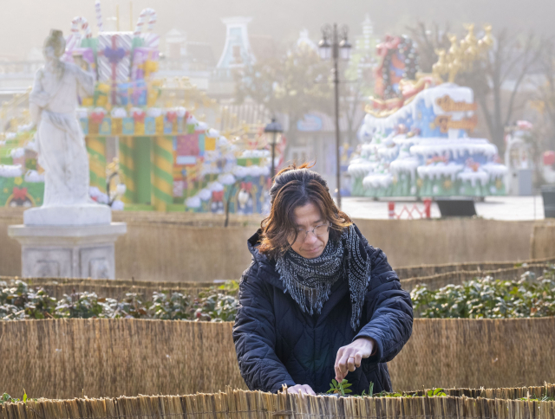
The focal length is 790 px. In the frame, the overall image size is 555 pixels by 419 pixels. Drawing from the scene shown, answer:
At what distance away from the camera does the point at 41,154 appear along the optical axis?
959cm

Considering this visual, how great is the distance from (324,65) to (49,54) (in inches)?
1875

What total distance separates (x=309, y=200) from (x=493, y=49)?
62985 millimetres

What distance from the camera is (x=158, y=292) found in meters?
6.18

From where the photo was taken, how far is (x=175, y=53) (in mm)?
67938

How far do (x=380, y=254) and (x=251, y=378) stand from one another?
1.85ft

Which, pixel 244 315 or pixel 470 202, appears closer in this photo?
pixel 244 315

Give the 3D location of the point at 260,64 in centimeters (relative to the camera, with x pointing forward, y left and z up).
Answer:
(5609, 121, 1036)

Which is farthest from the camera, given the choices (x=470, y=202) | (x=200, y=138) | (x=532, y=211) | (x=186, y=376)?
(x=532, y=211)

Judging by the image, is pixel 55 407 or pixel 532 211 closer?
pixel 55 407

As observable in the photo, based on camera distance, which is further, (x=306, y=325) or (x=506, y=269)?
(x=506, y=269)

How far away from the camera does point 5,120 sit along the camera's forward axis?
1050 inches

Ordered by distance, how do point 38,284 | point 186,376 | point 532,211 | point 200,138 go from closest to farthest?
point 186,376 → point 38,284 → point 200,138 → point 532,211

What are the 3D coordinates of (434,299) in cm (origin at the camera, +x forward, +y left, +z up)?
(587, -117, -68)

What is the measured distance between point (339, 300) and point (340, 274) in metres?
0.08

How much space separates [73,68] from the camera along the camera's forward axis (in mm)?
9547

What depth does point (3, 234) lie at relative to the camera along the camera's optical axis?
45.1 feet

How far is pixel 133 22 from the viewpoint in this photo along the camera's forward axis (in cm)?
2695

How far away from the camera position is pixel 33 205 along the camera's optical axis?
26.3m

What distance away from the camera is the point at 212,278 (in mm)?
12367

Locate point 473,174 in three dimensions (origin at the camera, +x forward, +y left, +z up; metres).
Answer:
(36.06, -8.97, 1.61)

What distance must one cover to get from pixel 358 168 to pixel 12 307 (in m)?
34.8

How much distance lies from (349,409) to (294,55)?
5477 centimetres
